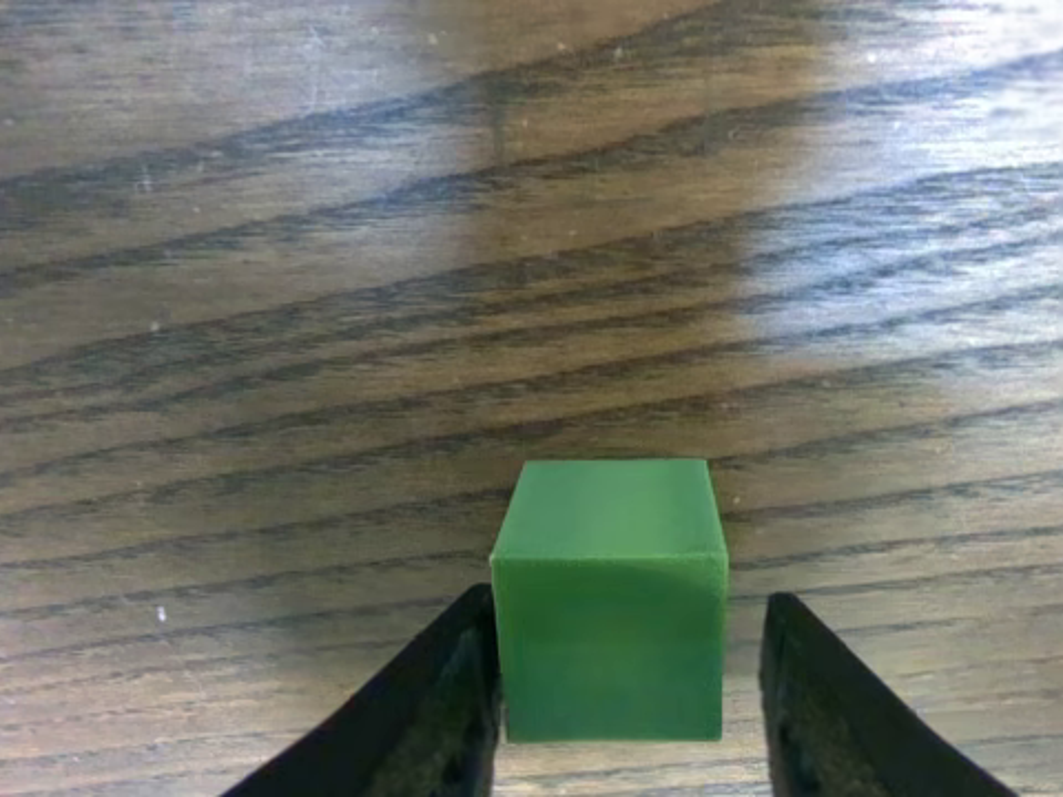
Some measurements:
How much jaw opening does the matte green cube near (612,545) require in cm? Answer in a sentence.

It's about 2.5 cm across.

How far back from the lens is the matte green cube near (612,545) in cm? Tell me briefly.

Somewhere near 8.1 cm.

